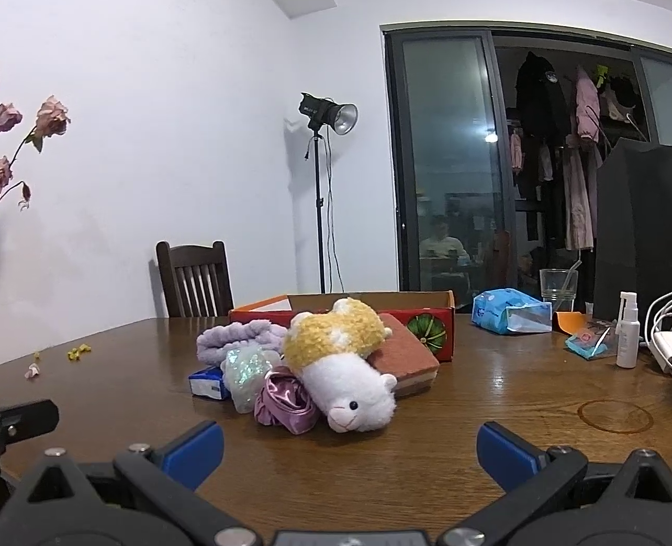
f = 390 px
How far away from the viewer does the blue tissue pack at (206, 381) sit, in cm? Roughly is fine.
The camera is 40 centimetres from the blue tissue pack at (206, 381).
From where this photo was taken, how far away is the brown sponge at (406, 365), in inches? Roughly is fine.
15 inches.
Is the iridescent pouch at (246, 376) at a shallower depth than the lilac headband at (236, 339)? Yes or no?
Yes.
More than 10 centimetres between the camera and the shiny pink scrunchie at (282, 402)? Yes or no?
Yes.
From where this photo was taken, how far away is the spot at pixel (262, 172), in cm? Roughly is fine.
Around 197 centimetres.
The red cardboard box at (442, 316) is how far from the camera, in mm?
Its depth is about 493 millimetres.
